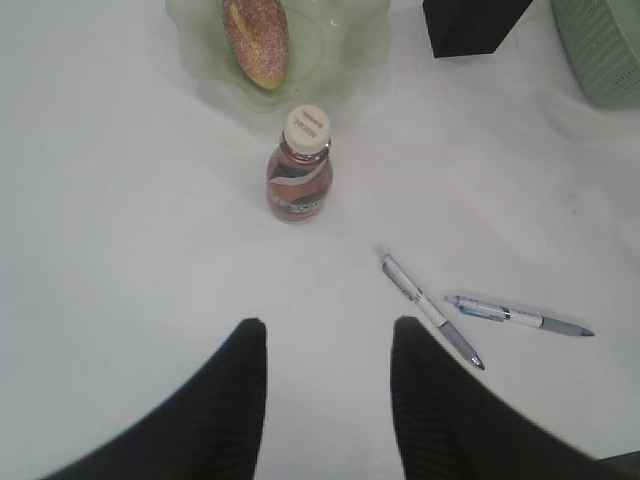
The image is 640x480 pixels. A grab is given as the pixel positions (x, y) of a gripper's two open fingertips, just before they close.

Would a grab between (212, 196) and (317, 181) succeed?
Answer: No

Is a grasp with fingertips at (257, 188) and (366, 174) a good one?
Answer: No

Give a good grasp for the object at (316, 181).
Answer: [[263, 148], [342, 162]]

